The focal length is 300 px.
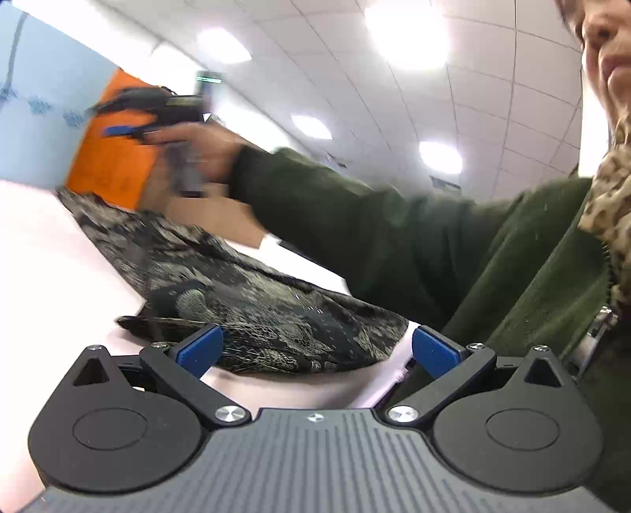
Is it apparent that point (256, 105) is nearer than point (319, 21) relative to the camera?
No

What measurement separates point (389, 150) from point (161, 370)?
496.0 cm

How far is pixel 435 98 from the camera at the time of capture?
2.657 metres

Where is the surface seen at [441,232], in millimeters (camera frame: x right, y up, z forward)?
(130, 26, 285)

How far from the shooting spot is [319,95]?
3.626 meters

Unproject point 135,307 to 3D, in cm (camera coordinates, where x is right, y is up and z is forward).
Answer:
(-13.3, -3.6, 18.7)

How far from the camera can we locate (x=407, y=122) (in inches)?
134.77

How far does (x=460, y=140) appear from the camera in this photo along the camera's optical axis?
3246mm

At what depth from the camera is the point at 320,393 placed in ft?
0.638

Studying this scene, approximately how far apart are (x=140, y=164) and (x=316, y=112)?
165.22 inches

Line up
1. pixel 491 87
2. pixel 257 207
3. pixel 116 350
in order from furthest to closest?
pixel 491 87, pixel 257 207, pixel 116 350

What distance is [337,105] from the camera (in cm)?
372.2

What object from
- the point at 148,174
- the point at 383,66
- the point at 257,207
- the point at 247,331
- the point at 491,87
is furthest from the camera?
the point at 383,66

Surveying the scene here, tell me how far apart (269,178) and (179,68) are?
452.8 centimetres

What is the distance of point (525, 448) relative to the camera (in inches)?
1.61

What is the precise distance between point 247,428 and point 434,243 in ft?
0.896

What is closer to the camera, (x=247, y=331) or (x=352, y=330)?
(x=247, y=331)

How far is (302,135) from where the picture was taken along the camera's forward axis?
17.501 ft

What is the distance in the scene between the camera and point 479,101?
2.344m

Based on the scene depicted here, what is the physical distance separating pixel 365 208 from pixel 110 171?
0.568 m

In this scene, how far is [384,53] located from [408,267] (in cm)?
285.5

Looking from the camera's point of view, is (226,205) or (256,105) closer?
(226,205)

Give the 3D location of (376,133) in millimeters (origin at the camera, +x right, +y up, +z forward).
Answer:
(925, 1897, 4167)
